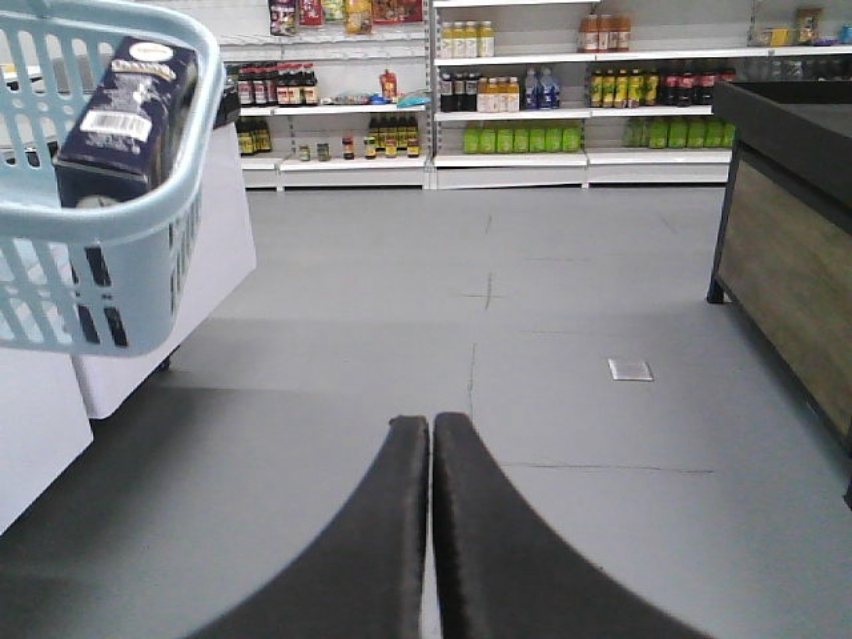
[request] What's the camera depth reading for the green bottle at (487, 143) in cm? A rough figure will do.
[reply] 399
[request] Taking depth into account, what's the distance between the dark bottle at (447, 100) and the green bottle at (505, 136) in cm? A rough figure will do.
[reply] 40
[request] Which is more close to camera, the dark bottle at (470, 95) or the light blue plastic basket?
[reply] light blue plastic basket
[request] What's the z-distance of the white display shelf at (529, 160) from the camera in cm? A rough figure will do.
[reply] 387
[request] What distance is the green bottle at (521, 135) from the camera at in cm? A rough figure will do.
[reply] 395
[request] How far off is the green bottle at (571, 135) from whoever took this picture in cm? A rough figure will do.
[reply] 392
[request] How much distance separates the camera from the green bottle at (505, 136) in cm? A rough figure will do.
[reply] 396
